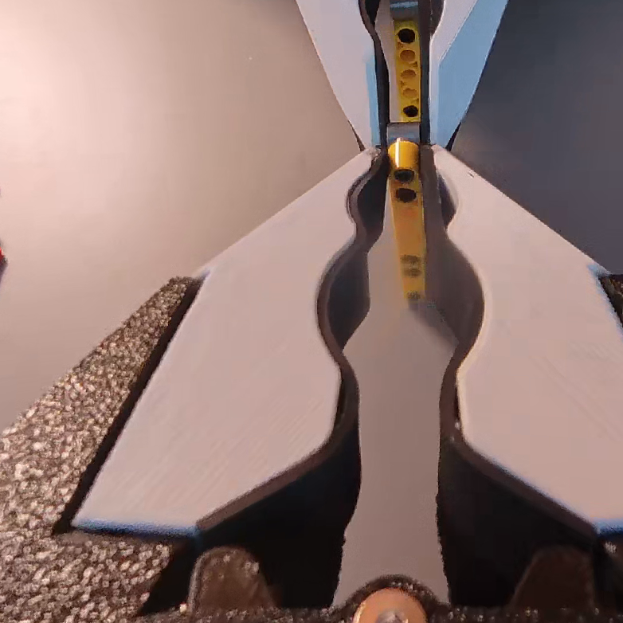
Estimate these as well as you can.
Relative to the camera, the spot at column 244, row 182 sits at a depth of 23.5 cm.
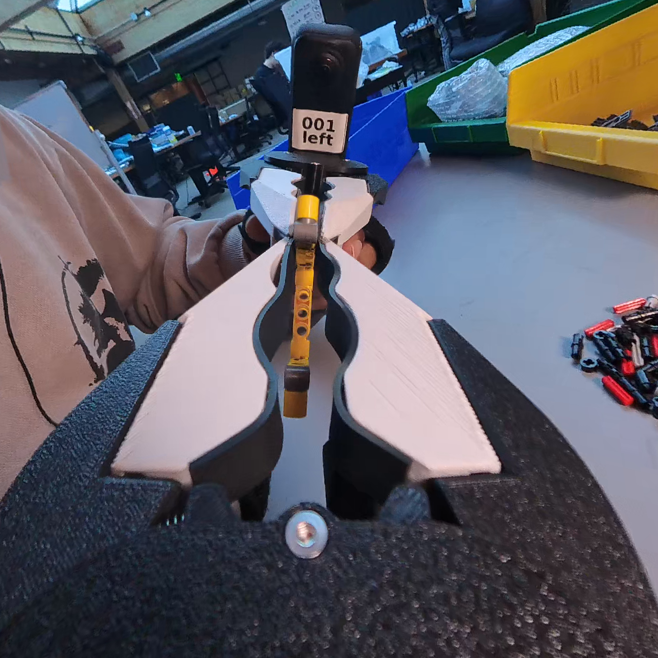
Relative to the camera, the spot at column 379, row 306 sits at a depth of 10.0 cm.
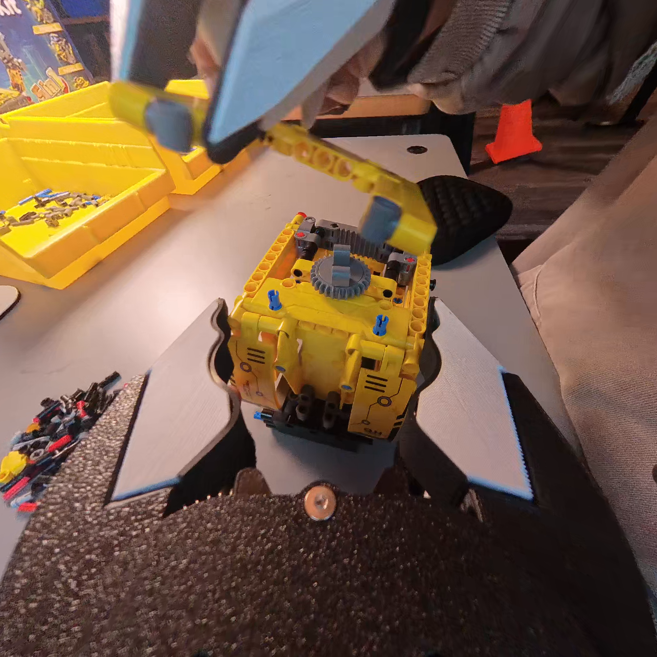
Relative to the camera, the spot at column 57, row 466 sits at a depth of 18.5 cm.
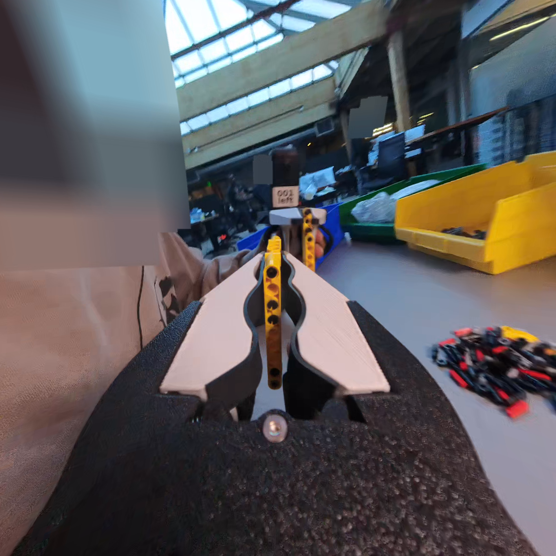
Relative to the camera, the spot at column 523, row 255 sits at a depth of 30.7 cm.
